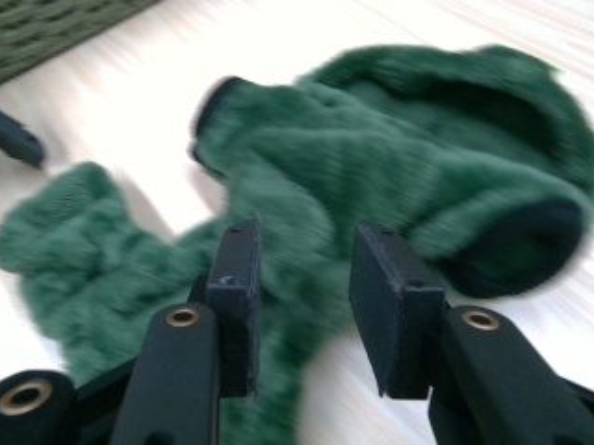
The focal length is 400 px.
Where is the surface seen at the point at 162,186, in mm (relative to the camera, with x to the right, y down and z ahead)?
(-73, -20, 214)

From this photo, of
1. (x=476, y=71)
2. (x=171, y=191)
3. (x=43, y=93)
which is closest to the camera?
(x=476, y=71)

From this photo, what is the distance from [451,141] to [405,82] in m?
0.038

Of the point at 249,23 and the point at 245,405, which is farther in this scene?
the point at 249,23

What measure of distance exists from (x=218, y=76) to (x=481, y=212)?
0.608 feet

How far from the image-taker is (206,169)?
21.6 cm

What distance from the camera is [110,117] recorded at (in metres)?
0.242

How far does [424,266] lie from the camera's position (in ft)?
0.257

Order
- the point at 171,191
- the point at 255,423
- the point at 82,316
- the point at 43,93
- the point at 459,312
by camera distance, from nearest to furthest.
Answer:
the point at 459,312
the point at 255,423
the point at 82,316
the point at 171,191
the point at 43,93

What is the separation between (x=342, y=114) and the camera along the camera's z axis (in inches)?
6.83

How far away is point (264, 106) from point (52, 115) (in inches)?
6.19

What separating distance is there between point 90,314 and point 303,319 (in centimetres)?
8.6

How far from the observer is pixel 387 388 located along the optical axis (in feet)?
0.254

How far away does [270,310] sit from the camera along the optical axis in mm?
144

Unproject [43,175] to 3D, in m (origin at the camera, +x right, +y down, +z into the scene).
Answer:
(-0.147, -0.027, 0.222)

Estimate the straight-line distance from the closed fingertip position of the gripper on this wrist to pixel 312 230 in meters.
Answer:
0.037

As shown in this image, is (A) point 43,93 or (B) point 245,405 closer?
(B) point 245,405

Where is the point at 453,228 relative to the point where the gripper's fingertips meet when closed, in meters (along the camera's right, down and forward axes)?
(0.052, -0.004, 0.026)

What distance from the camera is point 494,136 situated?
204 mm

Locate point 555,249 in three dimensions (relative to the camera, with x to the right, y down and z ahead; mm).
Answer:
(84, 9, 137)

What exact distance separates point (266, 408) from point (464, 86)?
0.171 metres

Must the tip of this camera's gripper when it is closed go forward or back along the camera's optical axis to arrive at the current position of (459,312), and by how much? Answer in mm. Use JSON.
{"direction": "back", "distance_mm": 42}

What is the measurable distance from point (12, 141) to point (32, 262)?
84 millimetres

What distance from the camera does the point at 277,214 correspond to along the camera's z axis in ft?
0.496

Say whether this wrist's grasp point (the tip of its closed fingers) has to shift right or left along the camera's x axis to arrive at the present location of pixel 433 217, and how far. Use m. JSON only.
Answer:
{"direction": "right", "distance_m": 0.046}

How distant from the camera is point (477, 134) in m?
0.206
